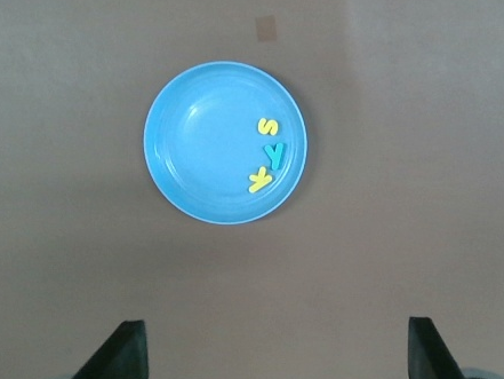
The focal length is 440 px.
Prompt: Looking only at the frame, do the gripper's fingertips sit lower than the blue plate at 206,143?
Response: Yes.

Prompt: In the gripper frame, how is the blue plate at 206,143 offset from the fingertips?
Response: It's 4.6 in to the left, 1.9 in up and 15.7 in forward.

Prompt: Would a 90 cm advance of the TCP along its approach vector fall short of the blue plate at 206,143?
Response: No

